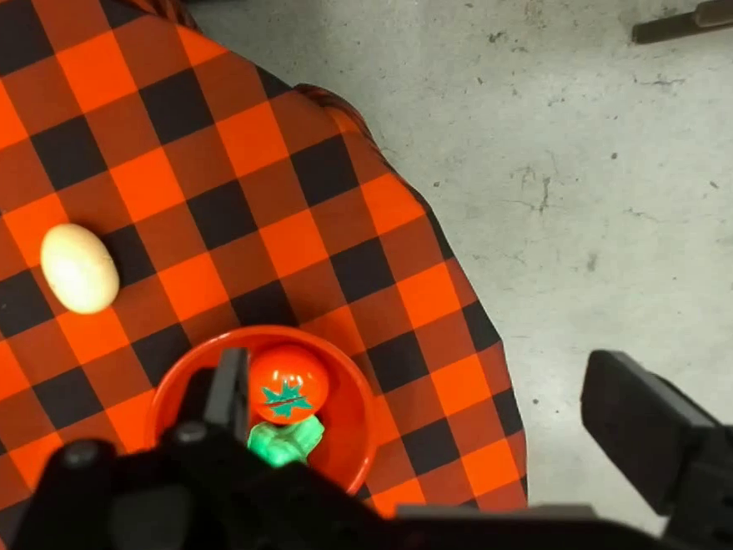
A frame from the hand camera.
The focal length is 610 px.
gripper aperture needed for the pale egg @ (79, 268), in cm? approx. 4.4 centimeters
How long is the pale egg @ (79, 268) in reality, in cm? approx. 6.3 centimeters
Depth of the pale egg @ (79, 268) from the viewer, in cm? approx. 40.1 centimeters
